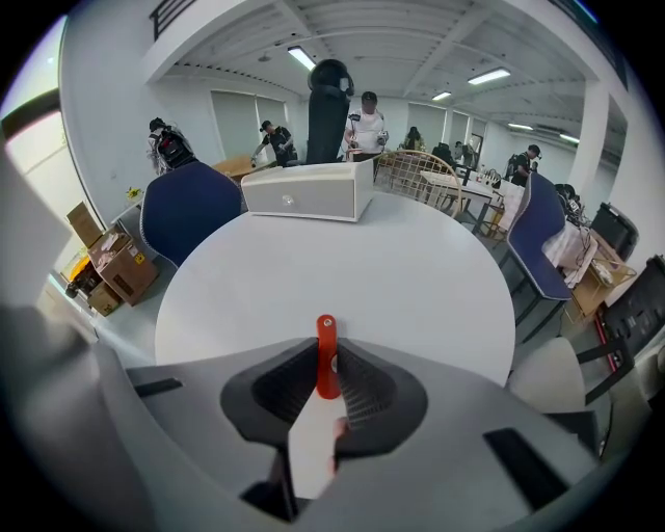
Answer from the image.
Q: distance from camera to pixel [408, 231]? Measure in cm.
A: 22.1 cm
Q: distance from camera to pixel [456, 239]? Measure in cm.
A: 19.9 cm
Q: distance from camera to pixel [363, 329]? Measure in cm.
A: 12.3 cm
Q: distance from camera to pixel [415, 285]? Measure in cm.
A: 15.0 cm
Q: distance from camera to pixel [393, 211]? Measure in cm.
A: 27.0 cm
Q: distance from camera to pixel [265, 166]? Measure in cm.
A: 279.8 cm
